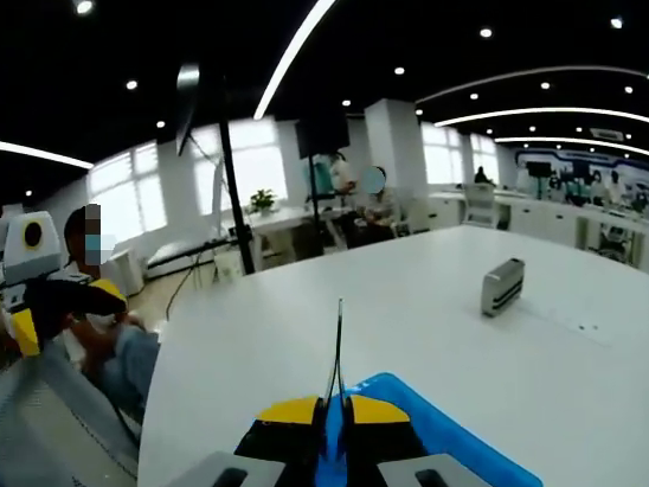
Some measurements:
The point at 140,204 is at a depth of 3.468 metres.
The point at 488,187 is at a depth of 2.311 metres.
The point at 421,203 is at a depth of 3.761 metres.
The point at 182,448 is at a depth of 0.153 metres.
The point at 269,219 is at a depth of 2.366 metres.
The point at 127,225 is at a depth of 3.407 metres.
